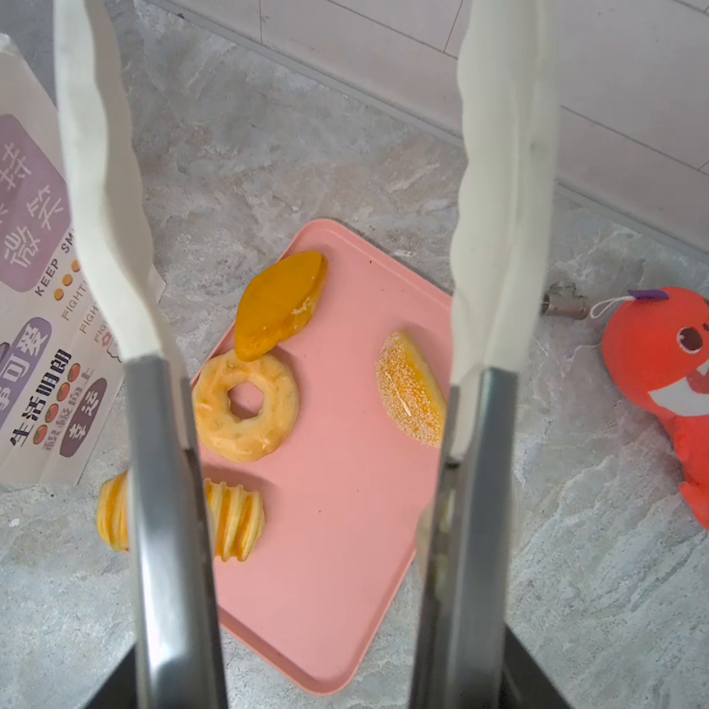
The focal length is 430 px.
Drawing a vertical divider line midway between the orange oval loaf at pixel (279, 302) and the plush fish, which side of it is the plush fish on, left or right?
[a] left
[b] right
b
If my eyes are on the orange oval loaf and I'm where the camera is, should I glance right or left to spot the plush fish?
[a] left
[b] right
b
